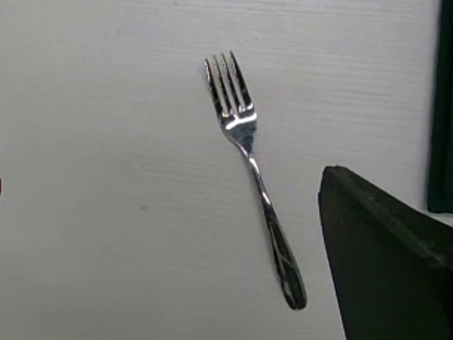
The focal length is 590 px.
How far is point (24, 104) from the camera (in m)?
0.371
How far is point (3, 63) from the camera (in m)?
0.372
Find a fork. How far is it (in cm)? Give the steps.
Location: (238, 123)
Endpoints: (217, 55), (301, 309)
Apparent size = sqrt((301 - 217)^2 + (309 - 55)^2) = 268 px
Real size ≈ 16.6 cm
Depth = focal length * real size / apparent size = 590 * 16.6 / 268 = 36.5 cm
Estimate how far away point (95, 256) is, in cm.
36.9
